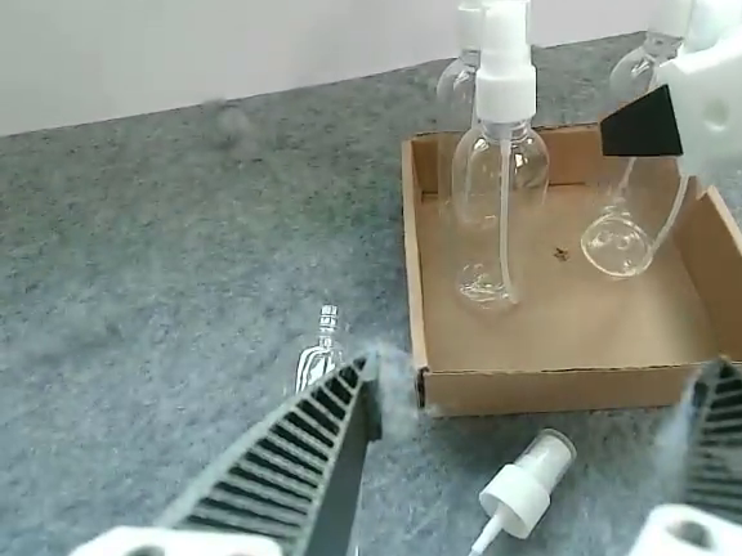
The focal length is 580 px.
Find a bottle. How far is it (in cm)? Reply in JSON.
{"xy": [503, 161], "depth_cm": 23.6}
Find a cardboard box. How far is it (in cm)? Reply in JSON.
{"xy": [594, 341], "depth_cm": 28.2}
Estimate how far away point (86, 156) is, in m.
0.396
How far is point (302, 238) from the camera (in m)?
0.338
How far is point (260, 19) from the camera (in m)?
0.400
